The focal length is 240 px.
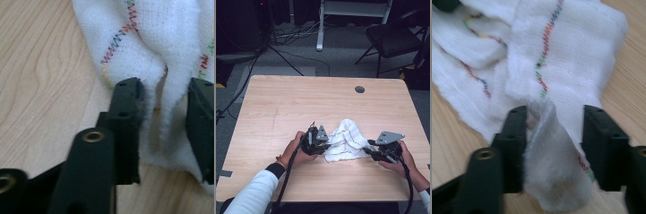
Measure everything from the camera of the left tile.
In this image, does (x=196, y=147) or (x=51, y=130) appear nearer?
(x=196, y=147)

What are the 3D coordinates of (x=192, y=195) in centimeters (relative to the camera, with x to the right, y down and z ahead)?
(3.8, 4.0, 10.4)

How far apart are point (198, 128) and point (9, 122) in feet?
0.34

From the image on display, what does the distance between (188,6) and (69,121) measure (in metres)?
0.08

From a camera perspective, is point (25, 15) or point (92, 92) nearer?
point (92, 92)

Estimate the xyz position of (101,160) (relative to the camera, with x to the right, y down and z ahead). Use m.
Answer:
(-0.001, 0.014, 0.065)

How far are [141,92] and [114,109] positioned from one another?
0.083 feet

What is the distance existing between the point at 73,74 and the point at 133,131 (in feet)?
0.26

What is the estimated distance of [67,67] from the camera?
0.15m

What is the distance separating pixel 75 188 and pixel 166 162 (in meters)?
0.06

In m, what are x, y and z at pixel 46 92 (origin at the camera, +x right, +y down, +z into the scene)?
(-0.033, -0.008, 0.144)

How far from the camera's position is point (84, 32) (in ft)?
0.45

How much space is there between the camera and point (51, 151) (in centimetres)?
13.0

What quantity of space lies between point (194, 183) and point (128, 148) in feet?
0.16

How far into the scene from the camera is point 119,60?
0.369 feet

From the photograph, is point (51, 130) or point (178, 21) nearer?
point (178, 21)

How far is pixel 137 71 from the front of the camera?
4.18 inches

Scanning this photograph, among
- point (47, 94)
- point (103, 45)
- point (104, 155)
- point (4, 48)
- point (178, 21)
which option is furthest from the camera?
point (4, 48)

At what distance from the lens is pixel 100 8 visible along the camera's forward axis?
0.434 feet

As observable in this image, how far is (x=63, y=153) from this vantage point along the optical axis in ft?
0.42

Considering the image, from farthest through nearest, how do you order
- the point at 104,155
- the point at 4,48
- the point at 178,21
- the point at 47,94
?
the point at 4,48
the point at 47,94
the point at 178,21
the point at 104,155

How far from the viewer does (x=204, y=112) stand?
0.251 feet

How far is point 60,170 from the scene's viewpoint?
73 mm
